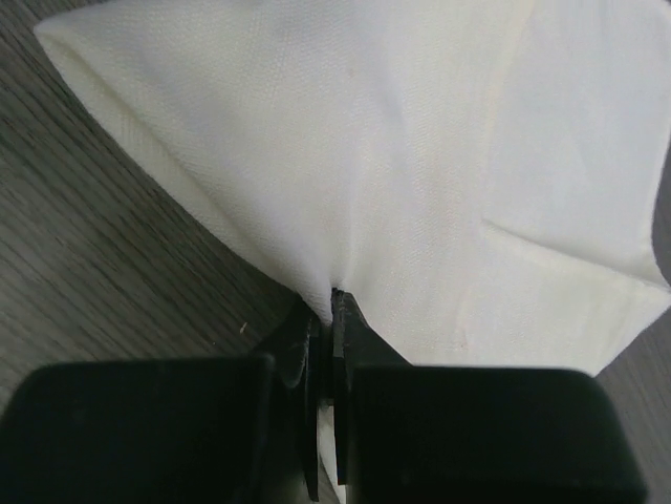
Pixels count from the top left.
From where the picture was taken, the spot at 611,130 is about 231 mm away.
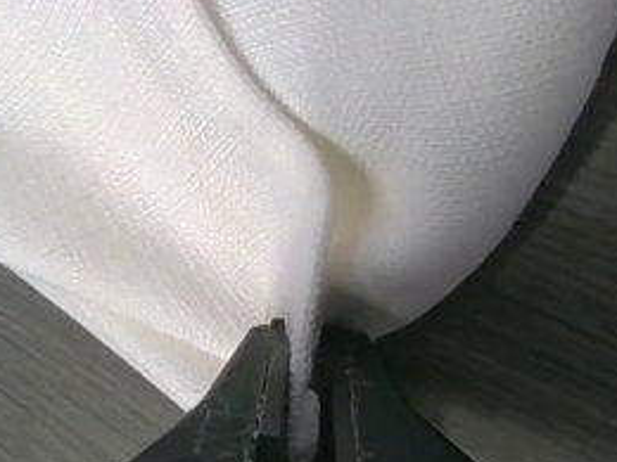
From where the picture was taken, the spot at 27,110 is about 170 mm away.
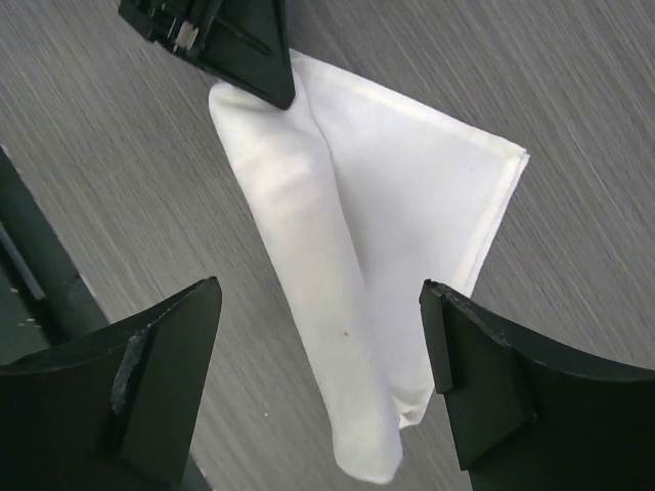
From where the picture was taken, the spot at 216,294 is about 146 mm away.
